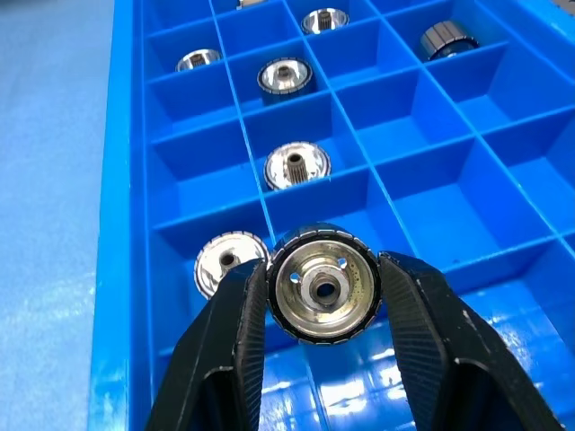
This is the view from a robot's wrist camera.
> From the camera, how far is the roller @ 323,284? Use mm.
about 111 mm
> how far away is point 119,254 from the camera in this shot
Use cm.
about 11.7 cm
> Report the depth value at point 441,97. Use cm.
about 17.5 cm
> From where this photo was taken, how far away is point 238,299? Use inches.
about 3.1 in
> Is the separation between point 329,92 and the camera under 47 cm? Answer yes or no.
yes
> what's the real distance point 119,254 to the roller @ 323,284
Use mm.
about 68 mm
